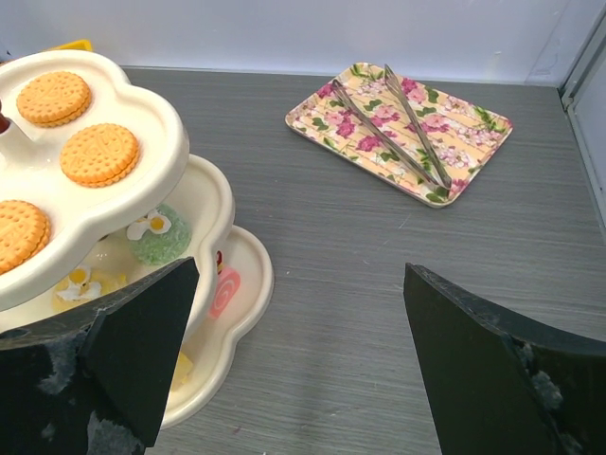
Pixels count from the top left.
Is the surface at [76, 271] nearer to the camera than the stand at [180, 156], or the other way round?
The stand at [180, 156].
I need to know which is nearer the camera, the surface at [389, 27] or the surface at [67, 390].
The surface at [67, 390].
In this picture, how far from the camera is the surface at [331, 416] (cm)?
Approx. 35.6 centimeters.
Could you tell me how far apart the surface at [67, 390] and the stand at [180, 156] really are (cm)?
Approx. 18.0 centimeters.
From the camera, how far is the surface at [240, 210] (cm)?
Approx. 51.0 centimeters.
Give me the range from the camera to the surface at [418, 287]. [cm]
Approx. 13.2 centimeters.
what depth is the surface at [50, 396] at
[cm]
Approx. 6.7 centimeters.
